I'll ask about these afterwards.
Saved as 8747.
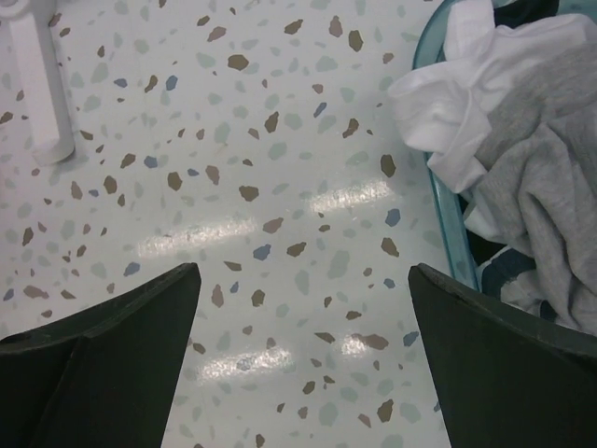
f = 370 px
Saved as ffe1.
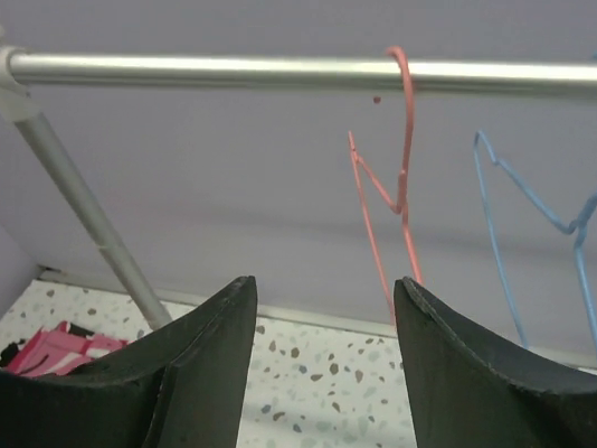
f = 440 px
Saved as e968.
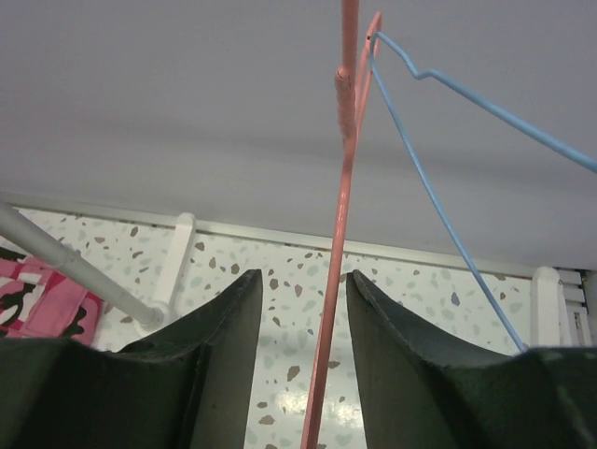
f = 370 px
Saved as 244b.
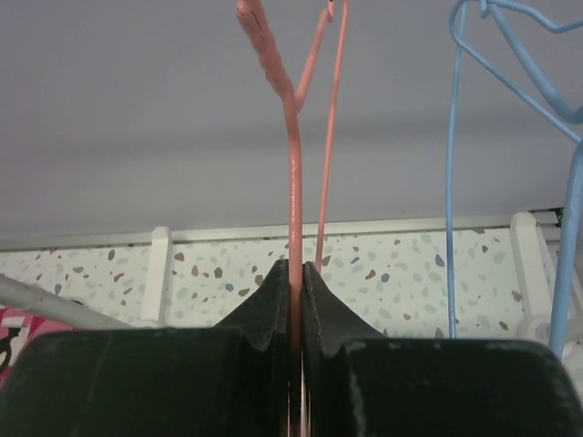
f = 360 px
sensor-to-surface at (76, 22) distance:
30.3 centimetres
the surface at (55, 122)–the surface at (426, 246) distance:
53.4 centimetres
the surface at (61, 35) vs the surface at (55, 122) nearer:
the surface at (61, 35)
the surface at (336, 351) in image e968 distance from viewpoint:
53.9 centimetres
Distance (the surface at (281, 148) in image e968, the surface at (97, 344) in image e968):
41.2 centimetres
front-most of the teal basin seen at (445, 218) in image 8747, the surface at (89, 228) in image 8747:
the teal basin seen at (445, 218) in image 8747
